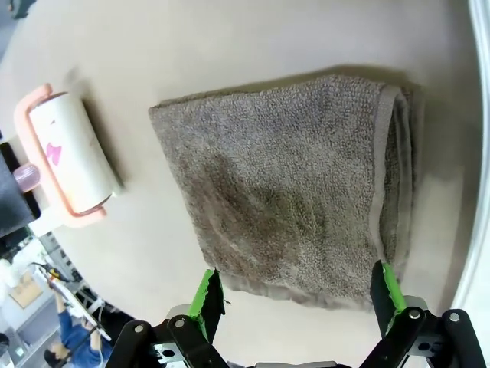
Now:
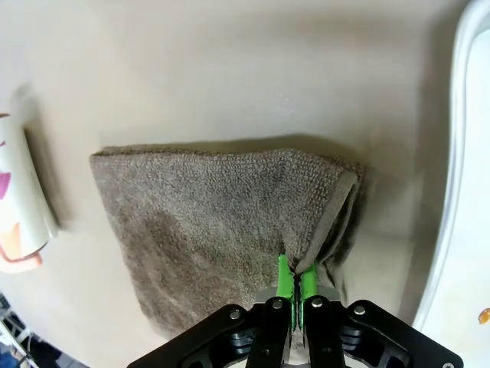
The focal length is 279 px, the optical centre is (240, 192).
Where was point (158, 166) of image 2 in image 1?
[211, 108]
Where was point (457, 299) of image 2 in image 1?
out of view
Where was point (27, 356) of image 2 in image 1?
[98, 326]
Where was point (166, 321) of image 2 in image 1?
[227, 268]
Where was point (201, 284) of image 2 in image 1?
[260, 227]
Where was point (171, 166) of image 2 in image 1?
[222, 107]
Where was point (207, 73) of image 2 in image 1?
[249, 16]
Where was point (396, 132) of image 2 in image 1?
[440, 57]
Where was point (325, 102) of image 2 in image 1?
[365, 31]
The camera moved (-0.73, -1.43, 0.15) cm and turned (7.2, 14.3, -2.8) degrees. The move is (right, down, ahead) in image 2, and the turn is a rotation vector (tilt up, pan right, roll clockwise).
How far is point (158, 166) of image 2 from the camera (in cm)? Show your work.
Same point in image 1: (211, 108)
Lens distortion: small
Corrected for the turn = (211, 108) rotated by (-7.2, -14.3, 2.8) degrees = (143, 138)
Shift in y = 138 - 166 = -28 px
Pixels from centre = 138 - 192 = -54 px
Depth = (focal length * move down - pixels from centre * move ahead) / shift = (279 * (-1.43) - (-54) * 0.15) / (-28) = (-398.97 - (-8.1)) / (-28) = -390.87 / (-28) = 14.0 cm
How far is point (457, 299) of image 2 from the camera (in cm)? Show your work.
Same point in image 1: out of view, so can't triangulate
Depth ≈ 13.2 cm
